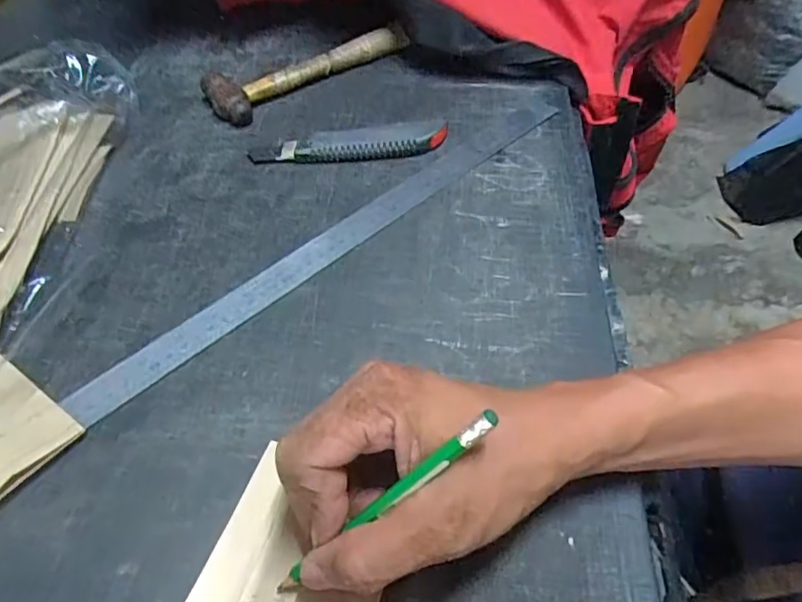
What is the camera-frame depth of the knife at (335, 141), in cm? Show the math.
Edge pixels: (248, 152), (446, 136)
Actual span across the view ~ 16.7 cm
Span in the image = sqrt((446 - 248)**2 + (152 - 136)**2) = 199 px
Focal length ~ 560 px
Distance = focal length * actual span / span in the image = 560 * 16.7 / 199 = 47.0 cm
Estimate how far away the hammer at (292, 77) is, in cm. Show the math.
Edge pixels: (204, 97), (409, 42)
Actual span across the view ~ 21.1 cm
Span in the image = sqrt((409 - 204)**2 + (97 - 42)**2) = 212 px
Distance = focal length * actual span / span in the image = 560 * 21.1 / 212 = 55.7 cm
